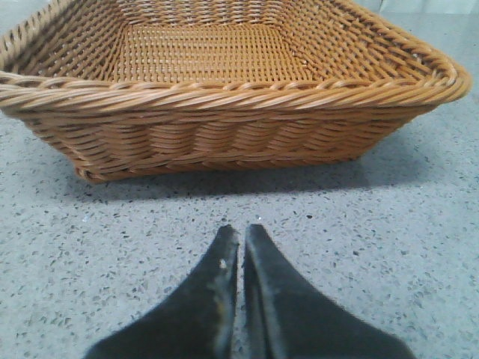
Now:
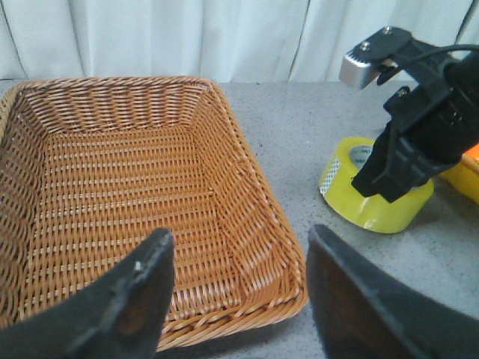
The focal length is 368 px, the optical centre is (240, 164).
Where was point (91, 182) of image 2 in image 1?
[171, 54]
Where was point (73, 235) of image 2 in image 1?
hidden
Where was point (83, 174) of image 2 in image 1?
[162, 50]
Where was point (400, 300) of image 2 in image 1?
on the gripper
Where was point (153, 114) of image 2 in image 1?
[235, 11]
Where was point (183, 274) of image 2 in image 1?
hidden
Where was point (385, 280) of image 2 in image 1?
on the gripper
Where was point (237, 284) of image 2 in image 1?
hidden
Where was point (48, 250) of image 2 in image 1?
hidden
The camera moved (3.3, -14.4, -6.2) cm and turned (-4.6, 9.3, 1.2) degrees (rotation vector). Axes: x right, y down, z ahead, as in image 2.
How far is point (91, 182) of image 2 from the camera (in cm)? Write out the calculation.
In image 1: (171, 54)
Lens distortion: small
With the camera's turn undone = (171, 54) rotated by (4.6, -9.3, -1.2) degrees = (101, 17)
Parallax in y = 17 - 182 = -165 px
Pixels from centre = 17 - 164 = -147 px
Depth = (focal length × move down - pixels from centre × move ahead) / parallax = (368 × (-14.4) - (-147) × (-6.2)) / (-165) = (-5299.2 - 911.4) / (-165) = -6210.6 / (-165) = 37.6 cm
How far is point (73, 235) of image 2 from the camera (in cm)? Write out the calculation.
In image 1: hidden, so can't triangulate
Estimated depth ≈ 32.8 cm
